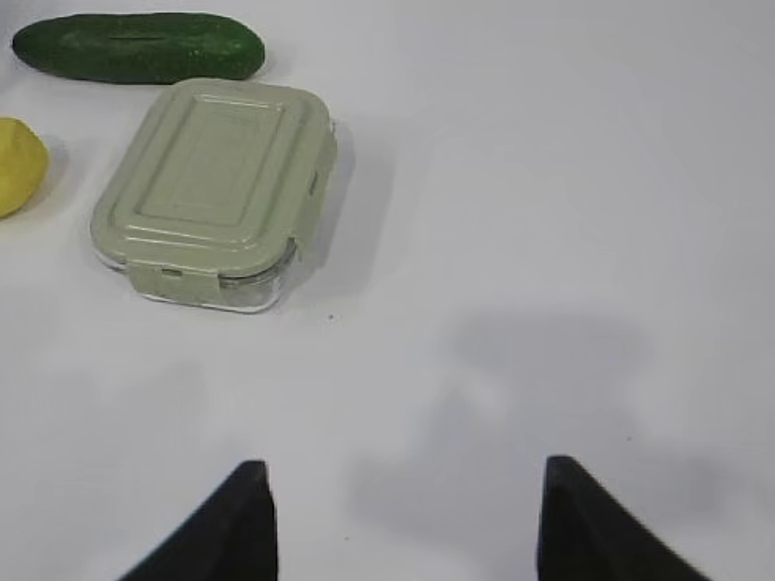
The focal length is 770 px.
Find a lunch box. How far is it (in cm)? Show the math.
Pixel: (218, 189)
Edge pixels: (119, 166), (320, 219)
Apparent size = √((320 - 119)² + (219 - 166)²) = 208 px
Real size ≈ 10.8 cm
Depth = focal length × real size / apparent size = 770 × 10.8 / 208 = 40.0 cm
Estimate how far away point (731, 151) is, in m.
0.499
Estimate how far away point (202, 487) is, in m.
0.368
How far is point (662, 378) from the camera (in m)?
0.401
